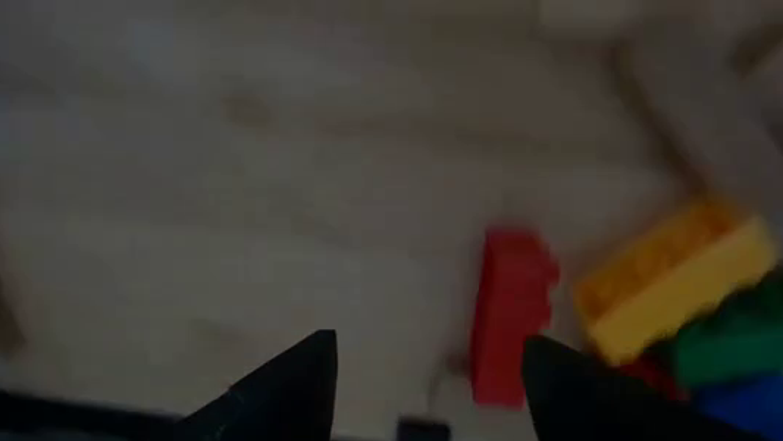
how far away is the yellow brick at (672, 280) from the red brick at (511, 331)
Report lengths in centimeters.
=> 5.6
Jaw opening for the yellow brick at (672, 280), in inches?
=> 1.4
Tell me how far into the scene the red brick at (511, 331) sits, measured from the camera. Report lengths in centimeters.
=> 17.3
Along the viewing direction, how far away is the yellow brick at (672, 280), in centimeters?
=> 16.0
